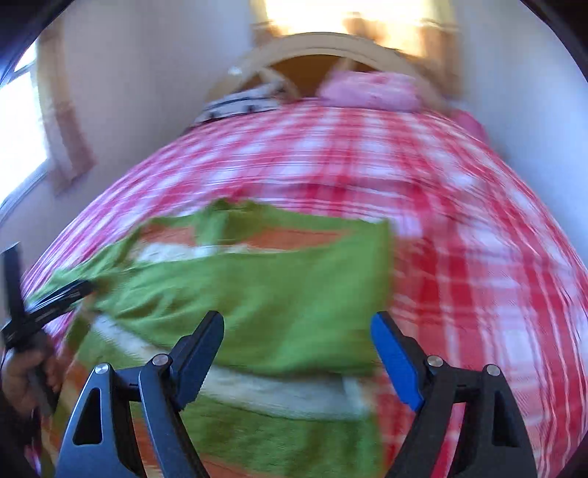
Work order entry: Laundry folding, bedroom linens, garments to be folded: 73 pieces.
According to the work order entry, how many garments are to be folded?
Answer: The work order lists 73 pieces to be folded.
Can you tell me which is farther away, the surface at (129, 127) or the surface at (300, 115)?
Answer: The surface at (129, 127)
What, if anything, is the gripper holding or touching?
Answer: Nothing that can be seen.
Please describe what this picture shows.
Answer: A green garment with orange and white areas lies on a bed with a red and white patterned cover, while black gripper fingers reach in from the bottom of the view and another dark device is visible at the left edge.
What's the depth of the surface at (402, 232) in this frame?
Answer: Roughly 26.3 centimetres
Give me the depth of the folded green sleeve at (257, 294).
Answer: Roughly 20.6 centimetres
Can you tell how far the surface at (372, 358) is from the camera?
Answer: Roughly 13.9 centimetres
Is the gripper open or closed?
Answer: It is open.
